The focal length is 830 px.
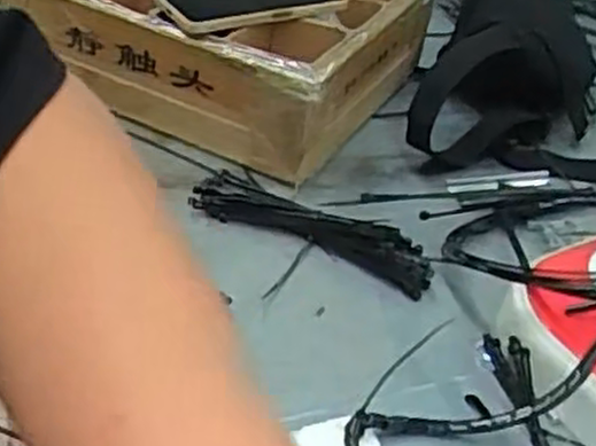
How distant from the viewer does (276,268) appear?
0.616 meters

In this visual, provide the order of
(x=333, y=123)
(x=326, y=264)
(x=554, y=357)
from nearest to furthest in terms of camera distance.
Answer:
(x=554, y=357)
(x=326, y=264)
(x=333, y=123)

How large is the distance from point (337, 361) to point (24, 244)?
0.355 m

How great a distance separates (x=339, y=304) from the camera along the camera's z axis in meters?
0.597

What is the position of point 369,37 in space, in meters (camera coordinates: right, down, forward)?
(0.062, -0.163, 0.721)

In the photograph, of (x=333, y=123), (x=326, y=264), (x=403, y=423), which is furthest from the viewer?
(x=333, y=123)

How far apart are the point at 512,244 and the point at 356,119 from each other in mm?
189

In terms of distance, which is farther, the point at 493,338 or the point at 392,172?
the point at 392,172

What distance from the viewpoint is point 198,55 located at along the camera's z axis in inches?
26.63

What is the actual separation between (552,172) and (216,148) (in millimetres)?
298

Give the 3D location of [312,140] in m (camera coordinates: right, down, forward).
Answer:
(0.012, -0.069, 0.685)

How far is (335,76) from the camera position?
67.2 centimetres

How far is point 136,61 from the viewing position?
2.292 feet

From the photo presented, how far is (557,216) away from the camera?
0.697m

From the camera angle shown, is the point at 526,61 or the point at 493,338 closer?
the point at 493,338

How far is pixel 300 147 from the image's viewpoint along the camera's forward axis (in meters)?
0.645

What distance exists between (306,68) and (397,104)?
0.219 metres

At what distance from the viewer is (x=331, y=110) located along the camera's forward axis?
69.9 cm

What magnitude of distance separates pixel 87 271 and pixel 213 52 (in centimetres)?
47.2

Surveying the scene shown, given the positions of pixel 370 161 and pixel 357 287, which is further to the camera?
pixel 370 161

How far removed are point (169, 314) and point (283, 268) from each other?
0.398 m

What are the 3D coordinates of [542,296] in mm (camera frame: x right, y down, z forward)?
(155, 45, 562)

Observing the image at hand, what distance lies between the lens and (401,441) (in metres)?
0.501
